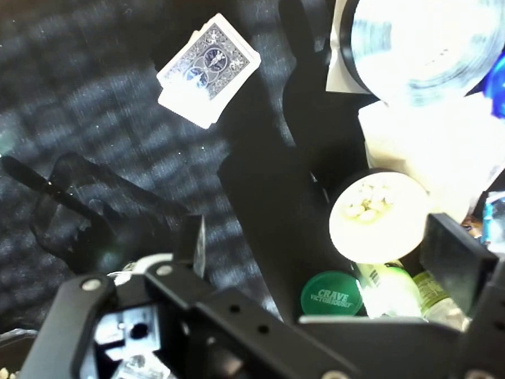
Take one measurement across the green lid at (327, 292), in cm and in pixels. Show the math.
True size ≈ 8.2 cm
Endpoints: (301, 292), (360, 293)
Size in the image = sqrt((360 - 301)^2 + (293 - 292)^2) = 59 px
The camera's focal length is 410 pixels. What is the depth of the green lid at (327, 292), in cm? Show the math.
Distance from the camera = focal length * true size / size in the image = 410 * 8.2 / 59 = 57.0 cm
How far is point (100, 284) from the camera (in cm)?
10.7
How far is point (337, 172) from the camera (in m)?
0.502
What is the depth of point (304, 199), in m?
0.515
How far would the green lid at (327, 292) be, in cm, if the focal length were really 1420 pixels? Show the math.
Distance from the camera = focal length * true size / size in the image = 1420 * 8.2 / 59 = 197.4 cm
